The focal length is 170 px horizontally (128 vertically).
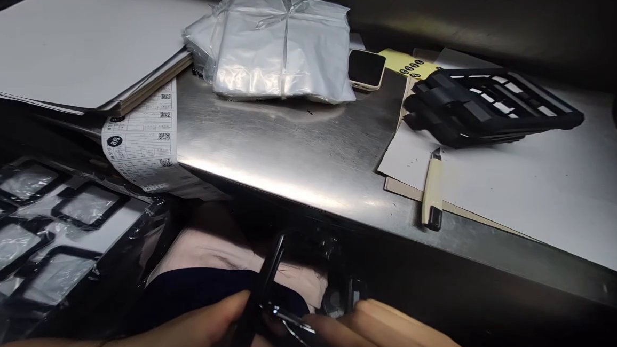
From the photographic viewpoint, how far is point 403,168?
287 mm

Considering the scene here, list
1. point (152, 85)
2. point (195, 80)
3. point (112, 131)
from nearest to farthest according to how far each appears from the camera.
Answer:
1. point (112, 131)
2. point (152, 85)
3. point (195, 80)

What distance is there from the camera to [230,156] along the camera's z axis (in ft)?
0.653

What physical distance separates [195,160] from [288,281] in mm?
398

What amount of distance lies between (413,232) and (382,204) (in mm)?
48

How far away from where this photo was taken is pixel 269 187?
0.200 meters

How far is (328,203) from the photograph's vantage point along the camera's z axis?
220 millimetres

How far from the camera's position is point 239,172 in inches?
7.62

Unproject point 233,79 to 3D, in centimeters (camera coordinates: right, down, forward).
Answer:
(-10.6, -18.7, 23.3)

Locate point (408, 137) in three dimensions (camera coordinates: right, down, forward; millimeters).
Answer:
(136, -70, 324)

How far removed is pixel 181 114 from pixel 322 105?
22.9 cm

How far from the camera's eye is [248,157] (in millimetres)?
208

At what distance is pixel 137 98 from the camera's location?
161mm

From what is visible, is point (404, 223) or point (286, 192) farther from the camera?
point (404, 223)

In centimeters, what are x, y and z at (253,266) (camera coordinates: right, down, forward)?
(-11.5, 27.5, 35.4)

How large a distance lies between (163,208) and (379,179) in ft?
1.162

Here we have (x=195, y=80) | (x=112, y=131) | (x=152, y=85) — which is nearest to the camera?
(x=112, y=131)

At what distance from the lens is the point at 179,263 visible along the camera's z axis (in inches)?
11.16

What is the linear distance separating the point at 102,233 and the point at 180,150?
0.414m

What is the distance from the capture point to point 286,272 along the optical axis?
39.1 cm

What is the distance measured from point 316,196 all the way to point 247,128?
0.506ft

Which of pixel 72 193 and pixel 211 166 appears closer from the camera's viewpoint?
pixel 211 166

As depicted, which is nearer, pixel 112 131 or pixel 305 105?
pixel 112 131
